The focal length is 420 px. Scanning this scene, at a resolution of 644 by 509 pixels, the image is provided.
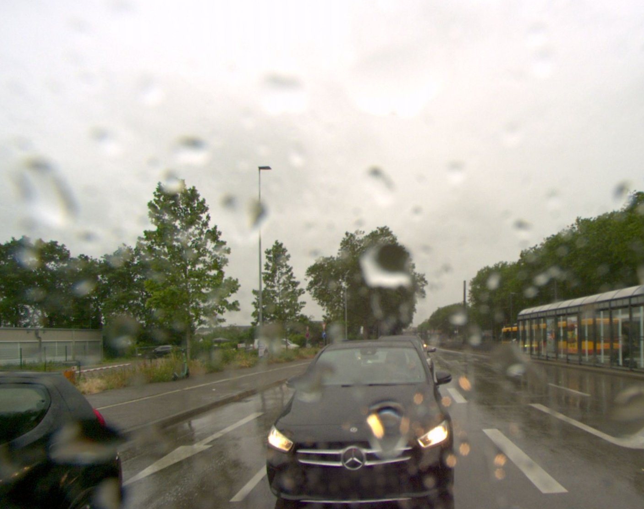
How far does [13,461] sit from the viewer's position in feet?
9.80

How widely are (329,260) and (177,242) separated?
41.6 meters

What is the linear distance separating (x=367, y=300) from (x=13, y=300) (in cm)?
4585

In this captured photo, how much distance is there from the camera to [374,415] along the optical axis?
147 inches

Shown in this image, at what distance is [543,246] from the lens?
67943mm

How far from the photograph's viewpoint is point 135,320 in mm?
57008

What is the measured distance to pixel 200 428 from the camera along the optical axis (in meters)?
8.50

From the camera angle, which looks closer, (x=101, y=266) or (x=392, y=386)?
(x=392, y=386)

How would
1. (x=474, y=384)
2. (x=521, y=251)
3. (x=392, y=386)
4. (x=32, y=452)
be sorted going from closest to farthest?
(x=32, y=452), (x=392, y=386), (x=474, y=384), (x=521, y=251)

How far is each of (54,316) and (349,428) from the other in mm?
76703

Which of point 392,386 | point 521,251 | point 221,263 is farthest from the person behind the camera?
point 521,251

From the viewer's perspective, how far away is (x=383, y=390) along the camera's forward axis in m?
5.31

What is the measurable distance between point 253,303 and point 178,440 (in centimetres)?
2424

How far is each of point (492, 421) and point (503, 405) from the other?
1922mm

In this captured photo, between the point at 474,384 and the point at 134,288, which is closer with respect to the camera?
the point at 474,384

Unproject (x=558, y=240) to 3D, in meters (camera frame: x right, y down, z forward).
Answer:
(33.48, -2.41, 55.66)

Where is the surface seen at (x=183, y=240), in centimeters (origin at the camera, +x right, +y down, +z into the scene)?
(-608, -46, 2114)

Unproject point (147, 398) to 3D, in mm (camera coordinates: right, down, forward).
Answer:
(-4775, 4085, 12206)

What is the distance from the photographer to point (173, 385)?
50.6 feet

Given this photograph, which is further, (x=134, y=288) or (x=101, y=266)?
(x=101, y=266)

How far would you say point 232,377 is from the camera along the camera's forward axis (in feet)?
59.2

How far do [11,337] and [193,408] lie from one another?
1846 inches

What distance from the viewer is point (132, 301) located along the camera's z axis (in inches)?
2595
